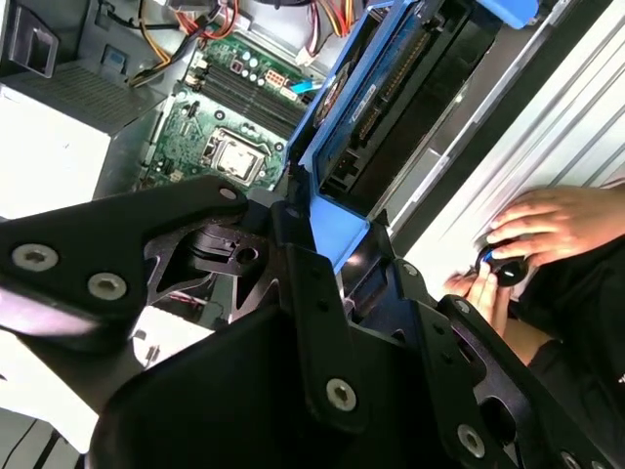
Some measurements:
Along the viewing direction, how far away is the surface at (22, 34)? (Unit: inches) approx. 10.2 in
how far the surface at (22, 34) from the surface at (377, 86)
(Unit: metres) approx. 0.268 m
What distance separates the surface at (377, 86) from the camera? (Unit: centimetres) approx. 12.9 cm
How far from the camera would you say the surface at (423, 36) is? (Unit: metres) approx. 0.121 m
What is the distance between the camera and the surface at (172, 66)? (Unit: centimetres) approx. 41.3 cm
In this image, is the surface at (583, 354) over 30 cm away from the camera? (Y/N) Y
